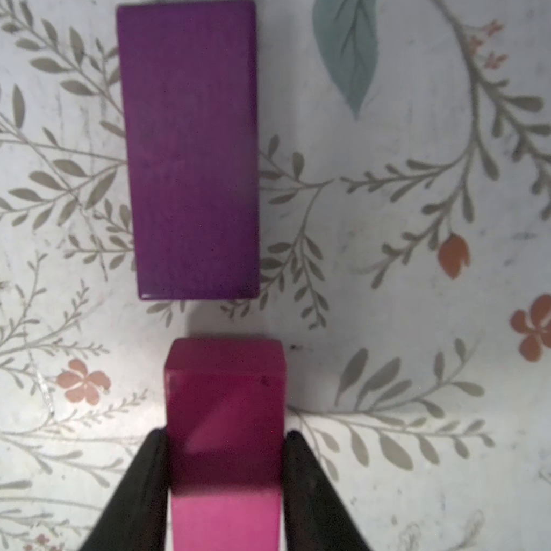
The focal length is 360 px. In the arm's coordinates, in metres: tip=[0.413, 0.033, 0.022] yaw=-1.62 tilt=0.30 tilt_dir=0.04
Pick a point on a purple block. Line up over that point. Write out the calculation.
Purple block: at (193, 152)
Where the gripper would land: (231, 451)
Offset right in the image ≈ -0.008 m
Offset up in the image ≈ 0.071 m
Image right, in the arm's axes = (cos(yaw), sin(yaw)) = (cos(-1.62), sin(-1.62)) = (-0.049, -0.999)
Image up, in the arm's axes = (-sin(yaw), cos(yaw)) = (0.999, -0.049)
Move = offset right · image right + offset up · image up = -0.008 · (-0.049, -0.999) + 0.071 · (0.999, -0.049) = (0.071, 0.005) m
New position = tip + move = (0.413, 0.033) + (0.071, 0.005) = (0.484, 0.038) m
Length of the move = √(0.071² + 0.005²) = 0.071 m
Lined up before moving (within 0.02 m)? 0.071 ≥ 0.02, so no
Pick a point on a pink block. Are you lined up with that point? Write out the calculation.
Pink block: at (223, 403)
Where the gripper would land: (231, 451)
Offset right in the image ≈ -0.002 m
Offset up in the image ≈ 0.017 m
Image right, in the arm's axes = (cos(yaw), sin(yaw)) = (cos(-1.62), sin(-1.62)) = (-0.049, -0.999)
Image up, in the arm's axes = (-sin(yaw), cos(yaw)) = (0.999, -0.049)
Move = offset right · image right + offset up · image up = -0.002 · (-0.049, -0.999) + 0.017 · (0.999, -0.049) = (0.017, 0.001) m
New position = tip + move = (0.413, 0.033) + (0.017, 0.001) = (0.430, 0.034) m
Length of the move = √(0.017² + 0.001²) = 0.017 m
Lined up (within 0.02 m)? 0.017 < 0.02, so yes
